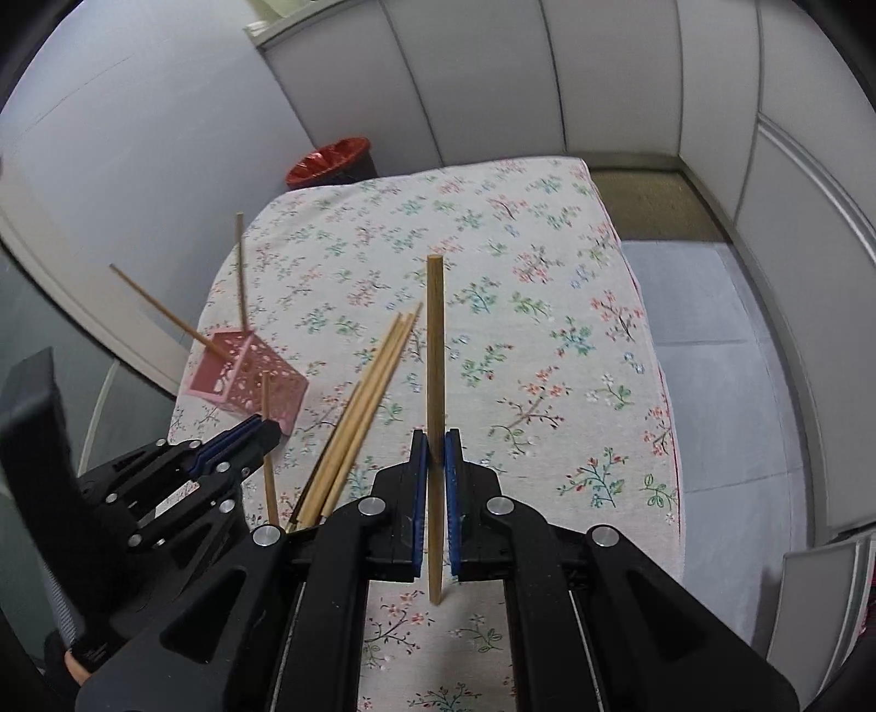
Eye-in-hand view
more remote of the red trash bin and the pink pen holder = The red trash bin
